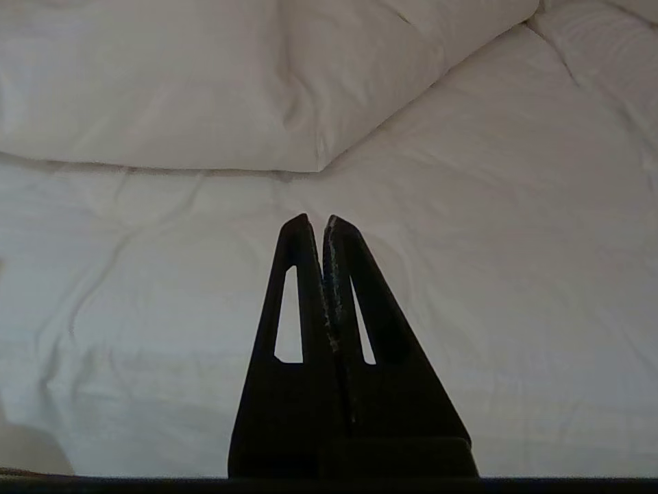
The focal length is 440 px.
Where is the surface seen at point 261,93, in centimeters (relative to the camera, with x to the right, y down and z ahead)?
(-7.0, -15.7, 45.0)

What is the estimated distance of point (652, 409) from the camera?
1.343ft

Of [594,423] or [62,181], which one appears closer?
[594,423]

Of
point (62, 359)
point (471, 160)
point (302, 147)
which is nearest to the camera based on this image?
point (62, 359)

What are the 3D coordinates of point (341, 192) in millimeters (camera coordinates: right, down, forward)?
(13, -65, 535)

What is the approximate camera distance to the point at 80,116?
445 mm

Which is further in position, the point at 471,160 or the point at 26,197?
the point at 471,160

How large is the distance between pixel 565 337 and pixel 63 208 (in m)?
0.534

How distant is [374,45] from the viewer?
1.910 ft

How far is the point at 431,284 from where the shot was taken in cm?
44.3

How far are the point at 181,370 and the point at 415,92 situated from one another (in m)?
0.507

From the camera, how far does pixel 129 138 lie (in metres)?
0.468

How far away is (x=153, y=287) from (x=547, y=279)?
1.279 feet

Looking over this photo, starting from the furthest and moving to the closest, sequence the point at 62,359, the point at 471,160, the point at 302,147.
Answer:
1. the point at 471,160
2. the point at 302,147
3. the point at 62,359

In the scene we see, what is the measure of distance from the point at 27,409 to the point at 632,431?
1.866 feet

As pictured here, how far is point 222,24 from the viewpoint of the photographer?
43.0 cm

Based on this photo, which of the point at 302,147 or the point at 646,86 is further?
the point at 646,86

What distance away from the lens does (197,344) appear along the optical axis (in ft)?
1.303

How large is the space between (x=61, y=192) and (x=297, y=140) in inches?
11.19

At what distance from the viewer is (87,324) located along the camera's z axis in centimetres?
39.6

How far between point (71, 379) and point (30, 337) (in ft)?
0.180

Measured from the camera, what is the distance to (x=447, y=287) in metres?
0.443

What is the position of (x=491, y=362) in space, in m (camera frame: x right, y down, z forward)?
(0.143, 0.103, 0.408)
